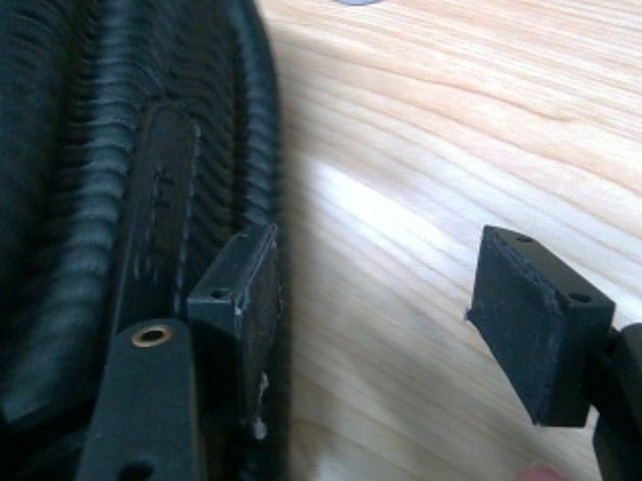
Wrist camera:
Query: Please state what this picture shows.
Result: The picture shows a black, ridged object on a light wood-grain surface, with the dark jaws of a gripper open in front of it.
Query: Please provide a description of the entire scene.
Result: A dark object with a ridged texture and a smooth raised strip occupies the left side of a pale wood-grain surface. Two black gripper jaws are open in the foreground, and light reflects off the surface between them. Small parts of a grey item and a pinkish item are visible at the top and bottom edges, respectively.
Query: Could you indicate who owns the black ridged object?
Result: The owner cannot be determined from the photograph.
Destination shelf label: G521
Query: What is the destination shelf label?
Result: G521
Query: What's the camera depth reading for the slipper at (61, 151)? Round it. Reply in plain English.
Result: About 11 cm from the camera.
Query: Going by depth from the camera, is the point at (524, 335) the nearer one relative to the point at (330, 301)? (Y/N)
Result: Y
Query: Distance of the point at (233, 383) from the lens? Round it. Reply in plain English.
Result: 7 cm, roughly.
